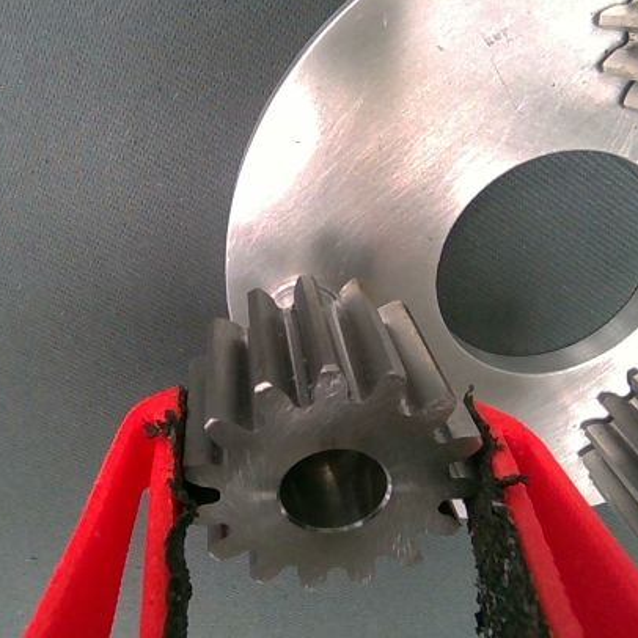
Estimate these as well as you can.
Exceeds 80 mm in width: the small gear near (x=330, y=432)? -> No.
ok so the small gear near (x=330, y=432) and the round silver plate near (x=456, y=73), which one is further away from the camera in this shot
Tell me briefly. -> The round silver plate is further.
